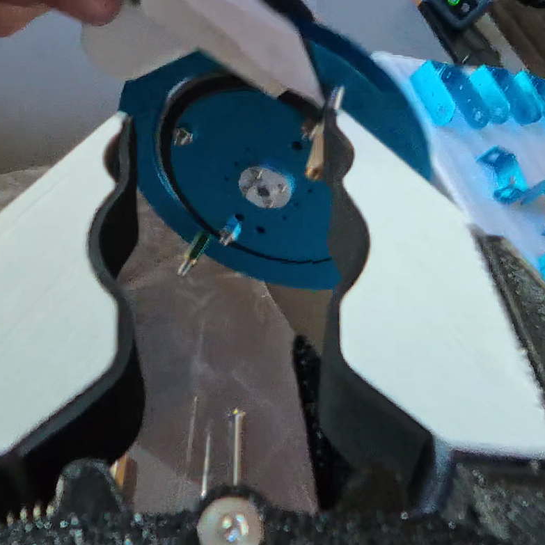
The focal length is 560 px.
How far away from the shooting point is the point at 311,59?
0.529 ft

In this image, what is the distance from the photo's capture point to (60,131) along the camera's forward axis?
29.2 centimetres

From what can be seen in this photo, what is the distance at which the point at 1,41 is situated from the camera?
0.965 ft

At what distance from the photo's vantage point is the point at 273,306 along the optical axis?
0.321 meters
